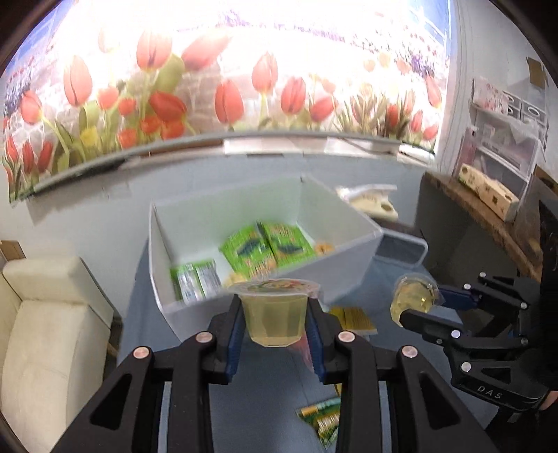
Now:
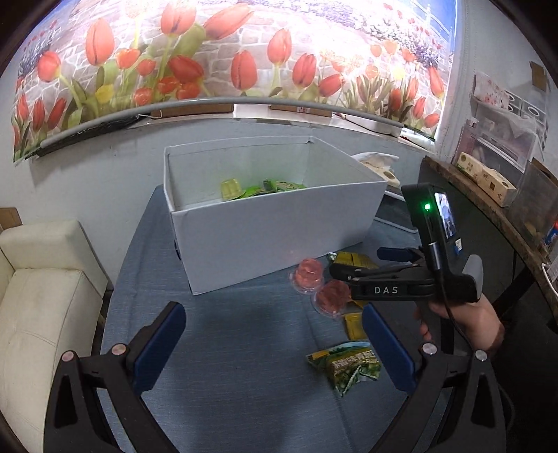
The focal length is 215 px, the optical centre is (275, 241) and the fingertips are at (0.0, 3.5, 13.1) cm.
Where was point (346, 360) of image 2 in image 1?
[329, 419]
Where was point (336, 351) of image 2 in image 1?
[323, 408]
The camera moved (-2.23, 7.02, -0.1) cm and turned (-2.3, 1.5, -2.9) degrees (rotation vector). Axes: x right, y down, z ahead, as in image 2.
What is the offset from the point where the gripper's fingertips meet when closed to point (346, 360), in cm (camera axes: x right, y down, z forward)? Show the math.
Match in image 1: (329, 419)
Lens distortion: too large to triangulate
Depth by eye ≈ 16.8 cm
Right of the camera ≈ 6.5 cm
Down from the camera ≈ 11.0 cm
From the fingertips = (right, down, depth) − fingertips = (6.5, 11.0, 16.8) − (0.0, 3.5, 13.1) = (6.5, 7.5, 3.7) cm
Between the fingers? no
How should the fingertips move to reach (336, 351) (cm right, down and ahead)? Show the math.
Match in image 1: (323, 408)
Lens distortion: too large to triangulate
Depth by eye ≈ 19.5 cm
Right of the camera ≈ 6.3 cm
Down from the camera ≈ 11.5 cm
From the fingertips = (right, down, depth) − fingertips = (6.3, 11.5, 19.5) − (0.0, 3.5, 13.1) = (6.3, 8.0, 6.4) cm
Between the fingers? no
